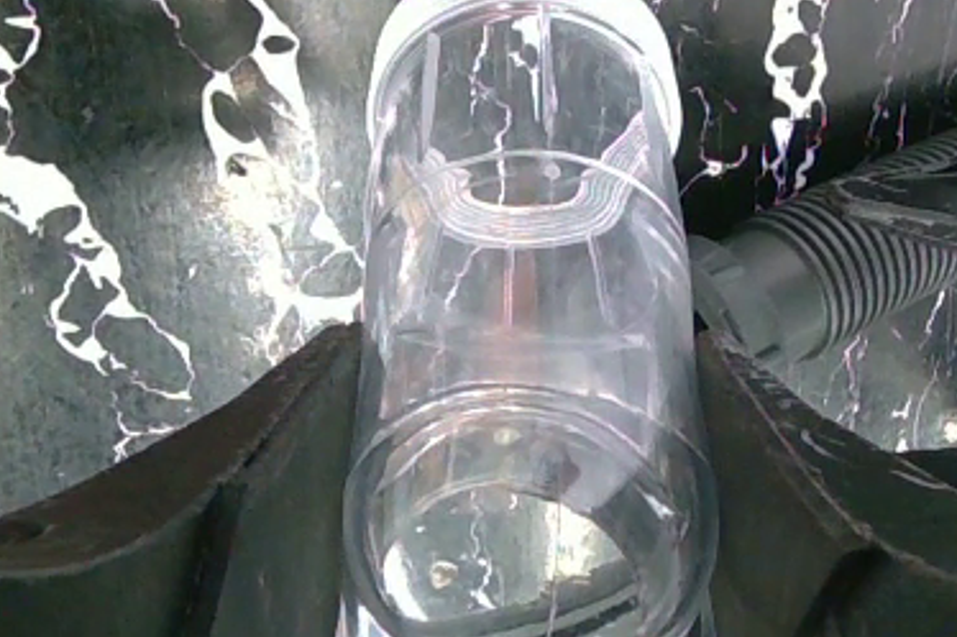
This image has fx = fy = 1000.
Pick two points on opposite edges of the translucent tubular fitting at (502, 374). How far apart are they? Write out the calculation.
Actual size ≈ 4.1 cm
Edge pixels: (365, 366), (695, 387)
Size in the image = √((695 - 365)² + (387 - 366)²) = 331 px
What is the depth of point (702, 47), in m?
0.29
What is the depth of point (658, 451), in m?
0.11
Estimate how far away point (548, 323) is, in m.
0.12
